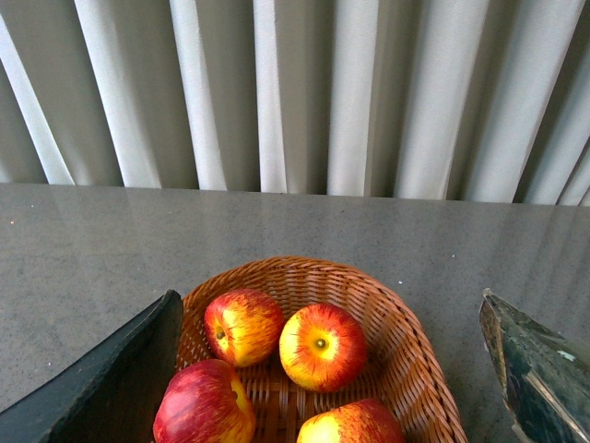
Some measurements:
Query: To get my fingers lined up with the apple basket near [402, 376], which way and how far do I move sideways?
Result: Estimate: 8.1 centimetres right.
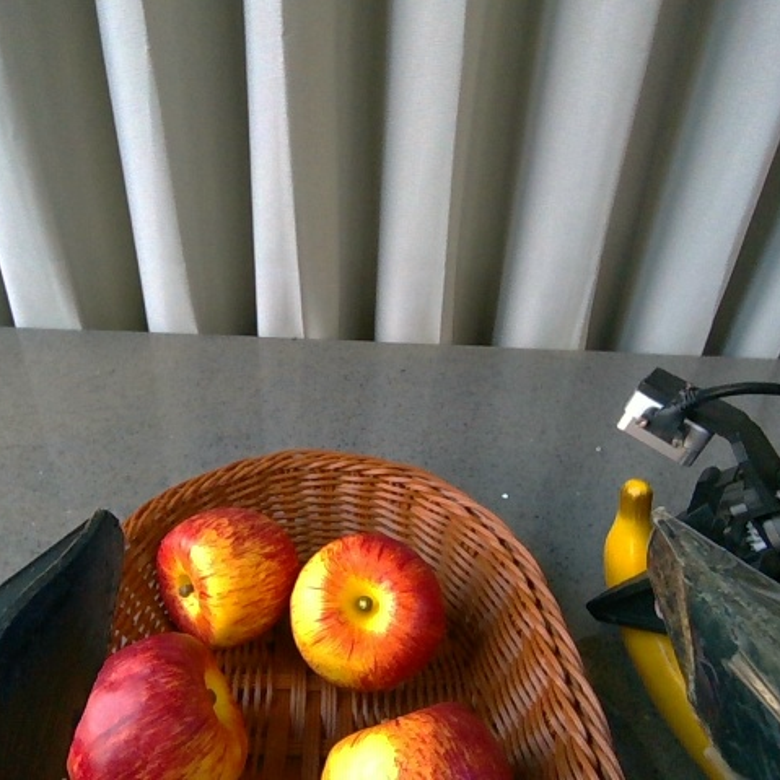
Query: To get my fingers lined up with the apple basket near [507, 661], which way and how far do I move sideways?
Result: Estimate: 8.0 centimetres right.
